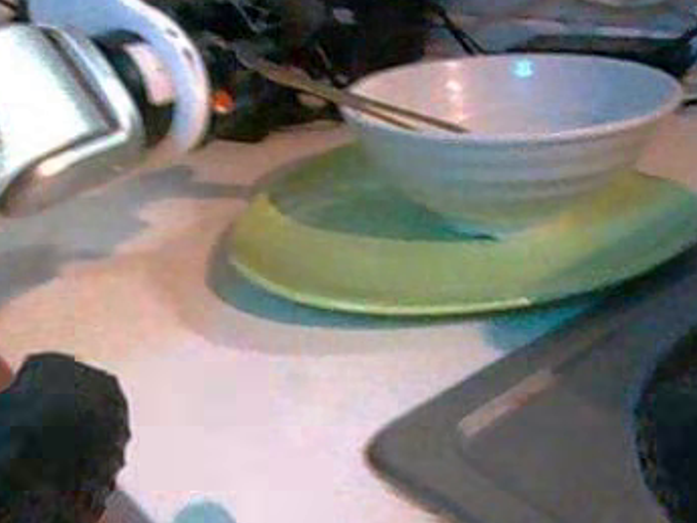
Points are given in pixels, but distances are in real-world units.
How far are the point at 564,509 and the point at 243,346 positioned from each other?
0.507 ft

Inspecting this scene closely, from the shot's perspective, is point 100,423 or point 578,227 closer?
point 100,423

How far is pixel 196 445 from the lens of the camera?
10.99 inches

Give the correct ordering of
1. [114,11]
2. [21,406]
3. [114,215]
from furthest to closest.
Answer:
1. [114,215]
2. [114,11]
3. [21,406]

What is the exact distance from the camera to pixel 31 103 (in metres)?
0.261

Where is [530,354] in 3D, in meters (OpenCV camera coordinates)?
(0.067, 0.035, 0.302)

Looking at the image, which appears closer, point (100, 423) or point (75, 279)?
point (100, 423)

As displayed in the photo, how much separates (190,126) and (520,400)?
0.534ft

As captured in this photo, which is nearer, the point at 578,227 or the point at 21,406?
the point at 21,406

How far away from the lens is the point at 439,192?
37.0 cm

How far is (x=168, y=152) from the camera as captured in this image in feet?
1.068

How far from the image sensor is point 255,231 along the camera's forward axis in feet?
1.369

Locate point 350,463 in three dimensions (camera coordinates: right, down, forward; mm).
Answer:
(0, 66, 260)

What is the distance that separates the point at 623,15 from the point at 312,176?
310 millimetres

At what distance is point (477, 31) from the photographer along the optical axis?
0.756 m

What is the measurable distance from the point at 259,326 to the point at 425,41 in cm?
50.2

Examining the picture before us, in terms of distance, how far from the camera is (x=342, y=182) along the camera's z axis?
1.556ft

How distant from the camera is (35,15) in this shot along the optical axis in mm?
345

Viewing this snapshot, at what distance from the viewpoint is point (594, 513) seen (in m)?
0.227

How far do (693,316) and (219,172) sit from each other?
33.1 cm

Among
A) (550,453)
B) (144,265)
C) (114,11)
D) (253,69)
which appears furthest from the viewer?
(144,265)

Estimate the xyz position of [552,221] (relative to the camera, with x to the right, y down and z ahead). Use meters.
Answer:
(0.093, -0.018, 0.376)

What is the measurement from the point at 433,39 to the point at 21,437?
753mm
